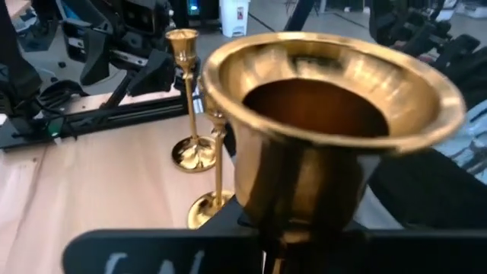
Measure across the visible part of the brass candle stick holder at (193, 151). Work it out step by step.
Actual size ~ 16.7 cm
Edge pixels: (187, 29), (194, 172)
Apparent size = sqrt((194 - 187)**2 + (172 - 29)**2) = 143 px
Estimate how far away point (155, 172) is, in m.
0.312
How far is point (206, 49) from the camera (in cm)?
332.7
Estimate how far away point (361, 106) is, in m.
0.087
